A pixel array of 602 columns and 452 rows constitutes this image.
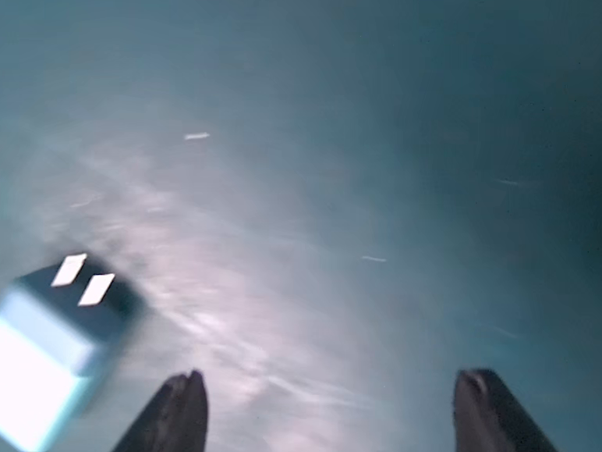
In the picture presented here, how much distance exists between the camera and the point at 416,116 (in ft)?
0.670

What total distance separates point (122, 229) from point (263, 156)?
6.6cm

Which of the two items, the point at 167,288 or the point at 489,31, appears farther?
the point at 167,288

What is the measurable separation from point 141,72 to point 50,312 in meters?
0.093

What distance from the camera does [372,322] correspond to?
21.5cm

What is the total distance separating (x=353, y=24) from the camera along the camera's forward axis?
203 millimetres

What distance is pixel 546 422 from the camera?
211 millimetres

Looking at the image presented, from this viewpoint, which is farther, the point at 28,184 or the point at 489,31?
the point at 28,184

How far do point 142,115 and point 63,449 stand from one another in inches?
5.12

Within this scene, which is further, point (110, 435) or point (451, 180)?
point (110, 435)

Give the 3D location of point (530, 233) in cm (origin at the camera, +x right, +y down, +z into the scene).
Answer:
(8.9, 0.1, 20.4)

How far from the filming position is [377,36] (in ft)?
0.664

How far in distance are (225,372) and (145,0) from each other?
0.147 metres

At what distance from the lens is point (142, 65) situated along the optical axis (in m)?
0.215

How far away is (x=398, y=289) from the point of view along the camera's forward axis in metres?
0.212

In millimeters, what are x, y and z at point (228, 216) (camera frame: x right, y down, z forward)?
(-29, -5, 217)

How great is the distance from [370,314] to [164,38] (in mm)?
135

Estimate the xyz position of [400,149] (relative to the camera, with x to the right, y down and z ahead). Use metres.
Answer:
(0.040, -0.030, 0.206)

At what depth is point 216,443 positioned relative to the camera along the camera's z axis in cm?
22.7

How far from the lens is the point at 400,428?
0.713 feet

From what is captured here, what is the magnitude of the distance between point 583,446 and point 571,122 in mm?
113
